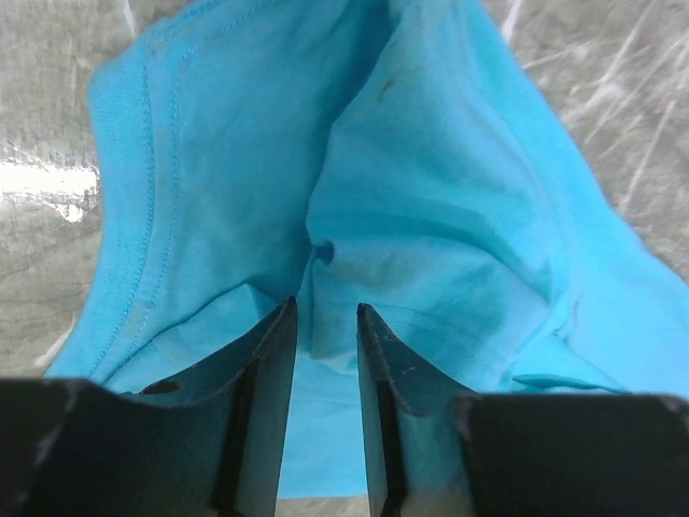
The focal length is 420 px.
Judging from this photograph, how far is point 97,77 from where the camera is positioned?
0.117 meters

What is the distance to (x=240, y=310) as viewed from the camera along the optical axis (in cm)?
17.1

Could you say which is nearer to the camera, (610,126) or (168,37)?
(168,37)

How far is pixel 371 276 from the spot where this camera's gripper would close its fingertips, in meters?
0.033

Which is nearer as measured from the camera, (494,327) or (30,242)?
(30,242)

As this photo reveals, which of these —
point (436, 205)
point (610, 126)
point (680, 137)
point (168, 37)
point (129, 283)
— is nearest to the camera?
point (168, 37)

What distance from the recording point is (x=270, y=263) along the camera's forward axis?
0.562ft

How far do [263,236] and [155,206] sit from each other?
1.60 inches

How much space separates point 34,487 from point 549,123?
0.196 metres

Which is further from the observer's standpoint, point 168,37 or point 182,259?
point 182,259

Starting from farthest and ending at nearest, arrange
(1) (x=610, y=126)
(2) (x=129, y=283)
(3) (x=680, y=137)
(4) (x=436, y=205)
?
1. (3) (x=680, y=137)
2. (1) (x=610, y=126)
3. (4) (x=436, y=205)
4. (2) (x=129, y=283)

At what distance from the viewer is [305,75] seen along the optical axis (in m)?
0.140

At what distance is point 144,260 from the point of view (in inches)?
5.88

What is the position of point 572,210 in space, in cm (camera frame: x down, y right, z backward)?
(-2.5, 11.4, -20.9)

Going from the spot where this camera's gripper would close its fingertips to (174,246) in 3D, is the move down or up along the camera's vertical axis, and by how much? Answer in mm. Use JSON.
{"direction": "up", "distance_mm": 23}

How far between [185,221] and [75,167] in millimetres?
37

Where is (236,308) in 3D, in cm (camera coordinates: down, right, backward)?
(1.9, -4.3, -17.0)

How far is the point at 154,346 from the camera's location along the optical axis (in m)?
0.167

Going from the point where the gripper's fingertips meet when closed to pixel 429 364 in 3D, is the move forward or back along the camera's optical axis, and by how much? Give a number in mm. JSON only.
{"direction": "back", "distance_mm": 58}

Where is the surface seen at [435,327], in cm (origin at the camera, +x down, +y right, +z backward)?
(3.1, 4.2, -19.3)

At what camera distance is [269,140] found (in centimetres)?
14.7

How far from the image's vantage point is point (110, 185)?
13.3 centimetres

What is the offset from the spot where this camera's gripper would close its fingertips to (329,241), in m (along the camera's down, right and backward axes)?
(-0.025, 0.001, -0.018)

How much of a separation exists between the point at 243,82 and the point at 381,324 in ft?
0.286

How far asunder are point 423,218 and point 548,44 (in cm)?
8.1

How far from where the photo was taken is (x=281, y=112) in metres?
0.144

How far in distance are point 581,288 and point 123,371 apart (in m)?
0.243
